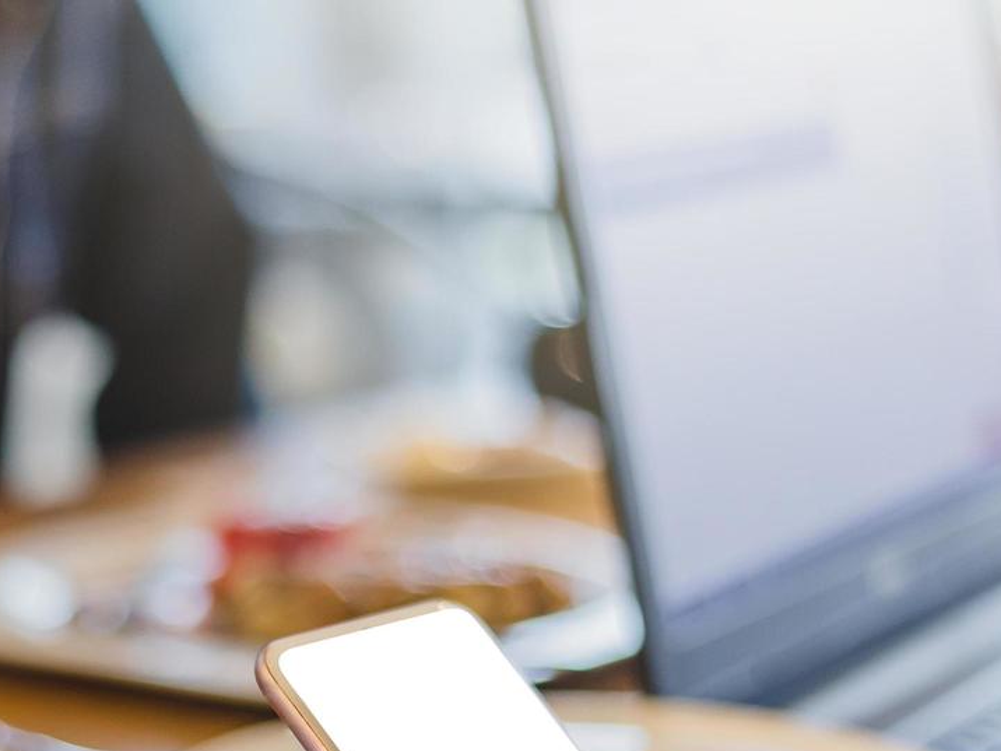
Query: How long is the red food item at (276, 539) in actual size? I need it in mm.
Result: 49
